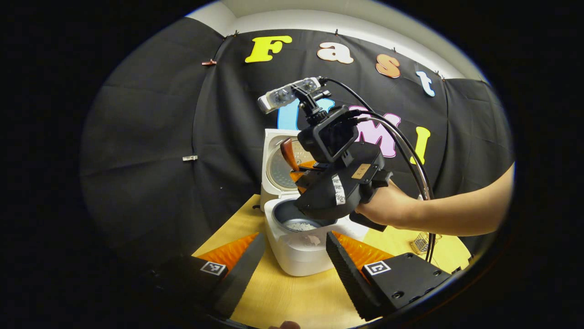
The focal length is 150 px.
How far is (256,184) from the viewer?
86.4 centimetres

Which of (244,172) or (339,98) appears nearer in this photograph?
(339,98)

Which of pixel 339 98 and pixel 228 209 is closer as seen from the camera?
pixel 339 98

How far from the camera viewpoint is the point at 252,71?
2.216 feet

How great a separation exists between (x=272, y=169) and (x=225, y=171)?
515 millimetres

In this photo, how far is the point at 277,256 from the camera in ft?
1.006

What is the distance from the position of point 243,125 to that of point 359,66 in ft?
2.746

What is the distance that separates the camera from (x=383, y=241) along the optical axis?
436mm

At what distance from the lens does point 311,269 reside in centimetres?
27.1

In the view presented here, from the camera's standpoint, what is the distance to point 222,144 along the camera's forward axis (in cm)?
79.0

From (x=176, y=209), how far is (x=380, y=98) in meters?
1.418

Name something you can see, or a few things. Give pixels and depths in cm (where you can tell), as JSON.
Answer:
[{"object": "wire chopstick holder", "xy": [422, 241]}, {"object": "white rice cooker", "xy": [296, 251], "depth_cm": 23.6}, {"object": "table", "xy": [292, 297]}, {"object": "brown wooden spoon", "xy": [287, 154]}]

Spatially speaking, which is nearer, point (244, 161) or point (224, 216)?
point (244, 161)

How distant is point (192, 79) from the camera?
545 millimetres

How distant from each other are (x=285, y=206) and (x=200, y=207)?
0.690m

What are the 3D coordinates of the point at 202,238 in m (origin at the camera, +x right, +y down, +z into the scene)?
(-0.652, 0.577, 0.784)

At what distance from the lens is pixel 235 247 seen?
0.106 metres

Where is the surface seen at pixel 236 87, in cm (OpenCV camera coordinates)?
(-34.1, -54.0, 69.9)
